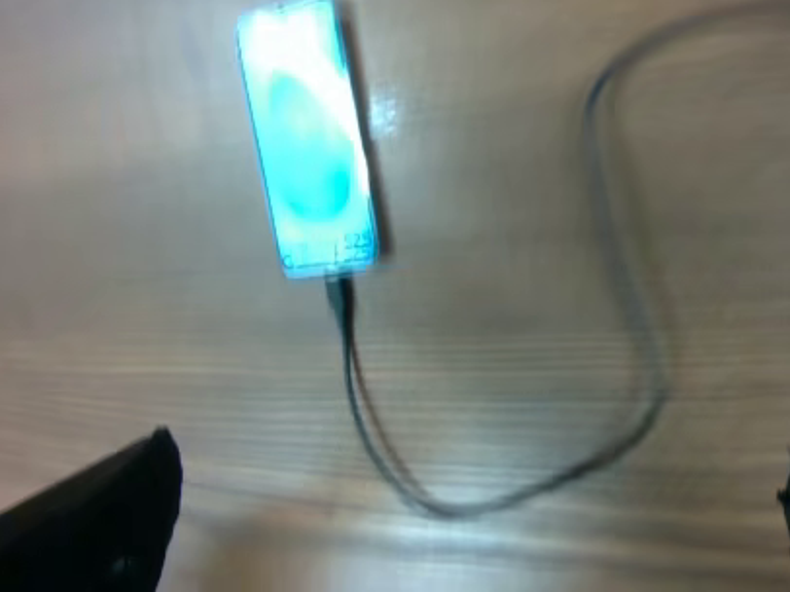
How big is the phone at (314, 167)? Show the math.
Actual size ≈ 15.4 cm
Endpoints: (284, 0), (333, 274)
Size in the image = √((333 - 284)² + (274 - 0)²) = 278 px
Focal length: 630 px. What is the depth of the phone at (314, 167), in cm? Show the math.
Depth = focal length × actual size / size in the image = 630 × 15.4 / 278 = 34.9 cm
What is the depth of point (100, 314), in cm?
43.7
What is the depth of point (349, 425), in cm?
38.3
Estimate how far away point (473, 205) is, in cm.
33.4
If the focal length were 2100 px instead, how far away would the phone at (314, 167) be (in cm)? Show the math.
Depth = focal length × actual size / size in the image = 2100 × 15.4 / 278 = 116.3 cm
